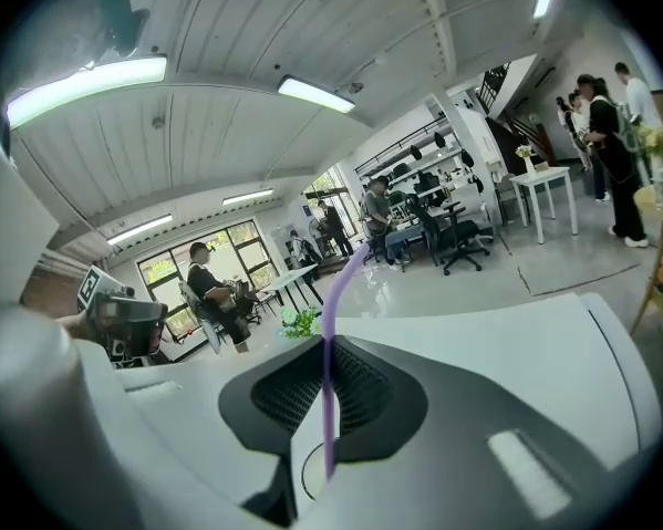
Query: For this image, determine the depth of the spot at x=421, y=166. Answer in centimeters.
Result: ~227.6 cm
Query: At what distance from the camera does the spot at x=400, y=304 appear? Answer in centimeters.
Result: ~181.0 cm
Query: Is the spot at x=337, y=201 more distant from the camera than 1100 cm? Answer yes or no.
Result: no
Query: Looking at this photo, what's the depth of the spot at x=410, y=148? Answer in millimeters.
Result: ~2220 mm
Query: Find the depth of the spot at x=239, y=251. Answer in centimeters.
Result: ~452.3 cm
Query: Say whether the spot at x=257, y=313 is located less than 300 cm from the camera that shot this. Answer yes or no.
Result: no
